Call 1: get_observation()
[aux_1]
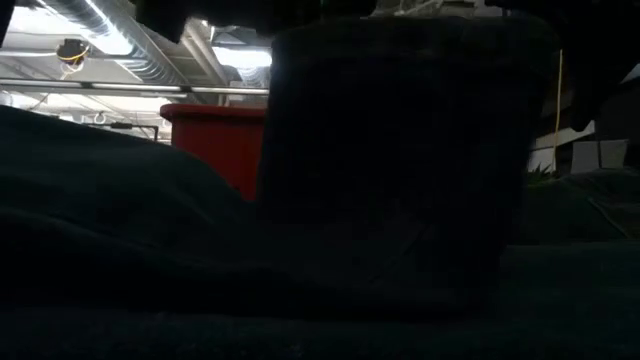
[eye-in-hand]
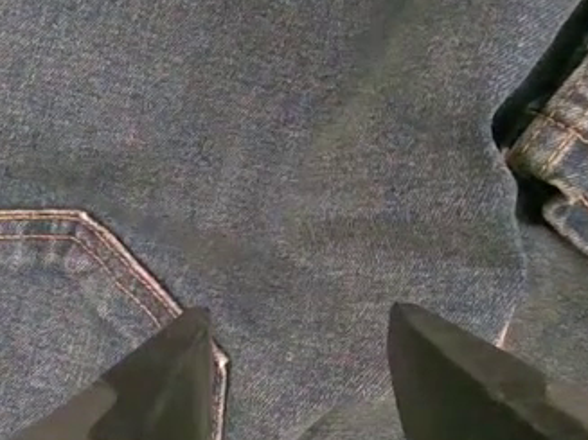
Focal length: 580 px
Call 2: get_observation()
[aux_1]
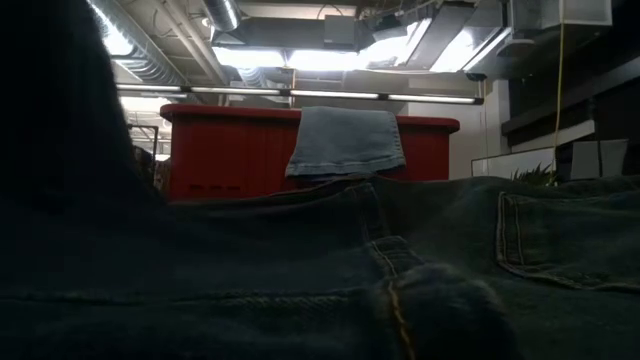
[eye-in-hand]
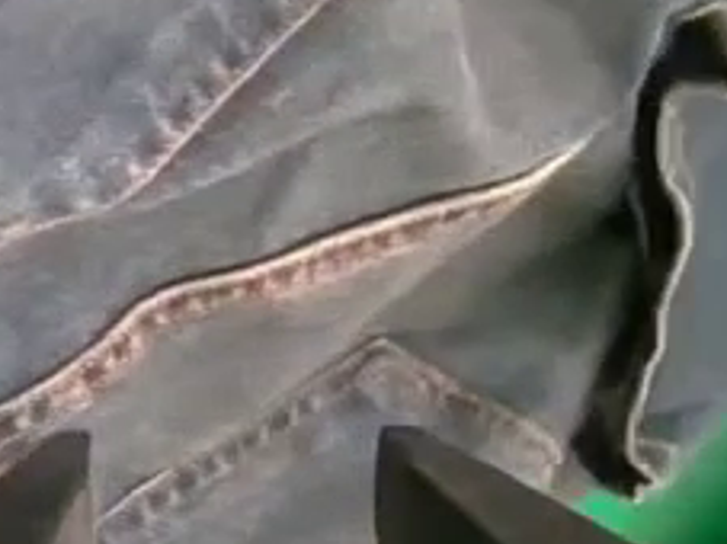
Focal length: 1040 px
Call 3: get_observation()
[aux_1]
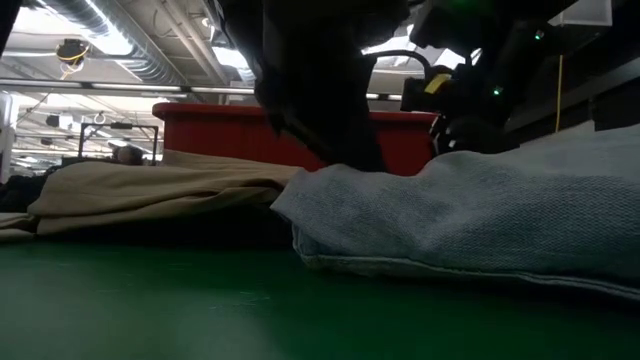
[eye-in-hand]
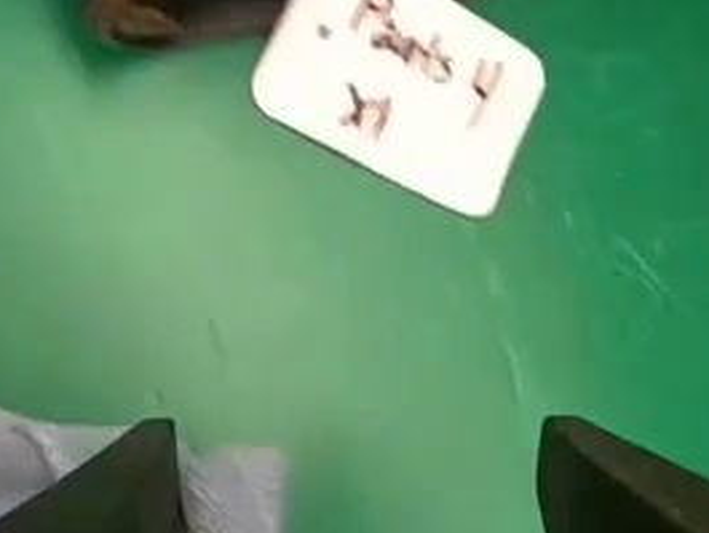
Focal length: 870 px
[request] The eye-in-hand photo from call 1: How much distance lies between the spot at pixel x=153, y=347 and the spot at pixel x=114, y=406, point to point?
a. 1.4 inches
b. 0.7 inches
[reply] b. 0.7 inches
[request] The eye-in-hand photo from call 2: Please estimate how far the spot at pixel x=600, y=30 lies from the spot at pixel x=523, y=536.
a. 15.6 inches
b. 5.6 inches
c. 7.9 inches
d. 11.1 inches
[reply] c. 7.9 inches
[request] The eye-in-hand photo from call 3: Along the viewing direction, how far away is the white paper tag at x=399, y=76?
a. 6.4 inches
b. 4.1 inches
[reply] a. 6.4 inches
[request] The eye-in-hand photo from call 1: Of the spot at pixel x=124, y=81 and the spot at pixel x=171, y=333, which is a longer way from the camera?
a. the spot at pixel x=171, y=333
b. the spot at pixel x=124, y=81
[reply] b. the spot at pixel x=124, y=81
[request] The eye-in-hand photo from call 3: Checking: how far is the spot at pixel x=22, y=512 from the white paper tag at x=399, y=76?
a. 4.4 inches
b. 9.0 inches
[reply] a. 4.4 inches
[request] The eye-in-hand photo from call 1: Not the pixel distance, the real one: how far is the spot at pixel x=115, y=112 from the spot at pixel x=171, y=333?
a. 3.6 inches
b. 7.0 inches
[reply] a. 3.6 inches
